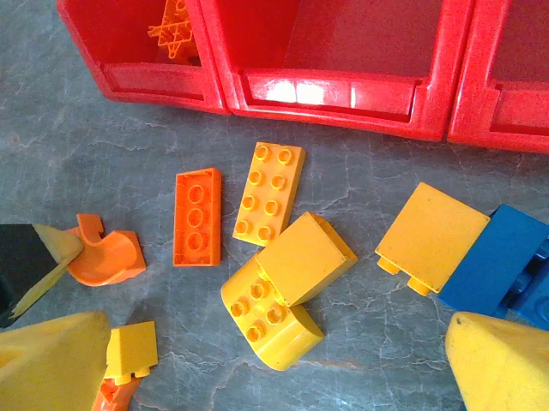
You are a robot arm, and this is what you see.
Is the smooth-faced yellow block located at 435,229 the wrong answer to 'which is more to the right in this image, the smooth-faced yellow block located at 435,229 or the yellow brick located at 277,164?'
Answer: no
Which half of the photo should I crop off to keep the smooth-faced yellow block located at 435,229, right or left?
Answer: left
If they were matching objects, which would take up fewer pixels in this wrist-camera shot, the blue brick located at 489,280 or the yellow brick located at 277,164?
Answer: the yellow brick
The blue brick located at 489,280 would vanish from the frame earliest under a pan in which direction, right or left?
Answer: left
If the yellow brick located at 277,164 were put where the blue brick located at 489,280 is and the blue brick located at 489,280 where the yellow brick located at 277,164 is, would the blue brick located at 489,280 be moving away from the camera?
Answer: yes
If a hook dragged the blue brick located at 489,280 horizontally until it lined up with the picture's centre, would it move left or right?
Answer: left
